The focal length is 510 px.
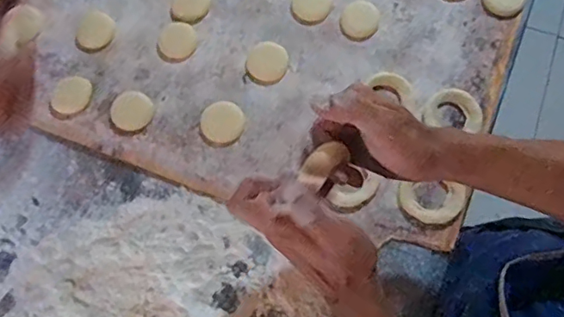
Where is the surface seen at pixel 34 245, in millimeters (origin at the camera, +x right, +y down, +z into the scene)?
(-257, 88, 561)

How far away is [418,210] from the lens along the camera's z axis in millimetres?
522

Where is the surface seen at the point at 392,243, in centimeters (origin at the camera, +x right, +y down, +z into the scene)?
(11.4, 8.5, 52.4)

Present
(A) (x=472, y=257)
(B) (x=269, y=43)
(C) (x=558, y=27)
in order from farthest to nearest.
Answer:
(C) (x=558, y=27)
(B) (x=269, y=43)
(A) (x=472, y=257)

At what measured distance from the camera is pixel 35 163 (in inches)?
23.07

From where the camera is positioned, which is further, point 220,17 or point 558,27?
point 558,27

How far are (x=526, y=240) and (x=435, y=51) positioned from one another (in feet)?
0.738

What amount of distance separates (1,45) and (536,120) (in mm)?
1480

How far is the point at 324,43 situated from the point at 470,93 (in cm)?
17.4

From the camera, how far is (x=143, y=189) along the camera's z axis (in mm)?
567

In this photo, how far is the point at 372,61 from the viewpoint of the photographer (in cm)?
56.8

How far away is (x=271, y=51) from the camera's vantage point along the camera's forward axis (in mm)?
581

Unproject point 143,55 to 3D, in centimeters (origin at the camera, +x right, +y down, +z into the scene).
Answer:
(-16.0, -12.2, 59.6)

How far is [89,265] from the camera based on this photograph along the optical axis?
1.767ft

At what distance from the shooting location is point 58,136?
586mm

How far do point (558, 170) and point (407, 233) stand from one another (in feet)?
0.596

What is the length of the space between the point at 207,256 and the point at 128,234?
3.40 inches

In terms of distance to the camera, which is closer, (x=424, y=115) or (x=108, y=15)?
(x=424, y=115)

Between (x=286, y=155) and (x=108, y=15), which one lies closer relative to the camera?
(x=286, y=155)

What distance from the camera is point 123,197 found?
565mm

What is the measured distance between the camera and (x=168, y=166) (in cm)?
56.6

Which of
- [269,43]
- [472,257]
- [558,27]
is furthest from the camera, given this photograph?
[558,27]

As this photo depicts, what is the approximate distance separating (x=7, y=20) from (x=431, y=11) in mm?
509
